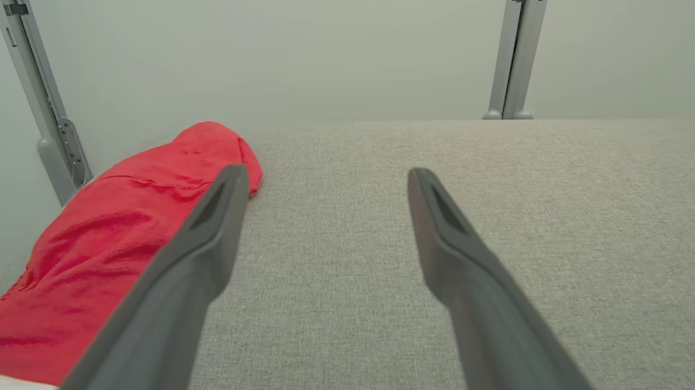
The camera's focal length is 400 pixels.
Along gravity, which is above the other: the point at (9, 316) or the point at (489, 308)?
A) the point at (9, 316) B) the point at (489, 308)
B)
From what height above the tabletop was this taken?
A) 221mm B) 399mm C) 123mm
A)
